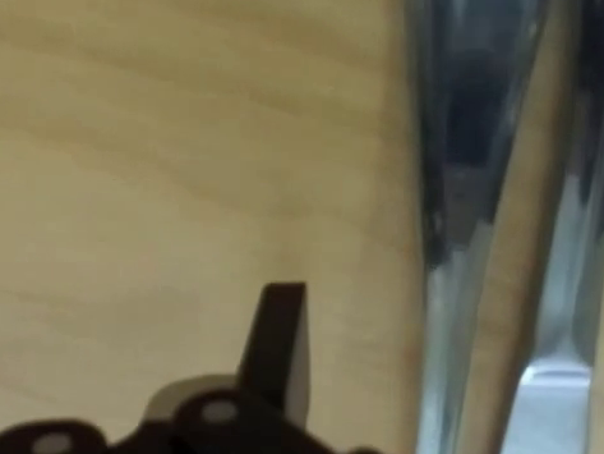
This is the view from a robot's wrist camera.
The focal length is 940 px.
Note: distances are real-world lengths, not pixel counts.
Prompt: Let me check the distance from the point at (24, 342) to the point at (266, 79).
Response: 66 millimeters.

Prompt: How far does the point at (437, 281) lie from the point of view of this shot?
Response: 167 millimeters.

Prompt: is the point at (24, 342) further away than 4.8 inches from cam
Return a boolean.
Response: True

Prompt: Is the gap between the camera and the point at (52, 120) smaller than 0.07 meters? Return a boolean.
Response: False

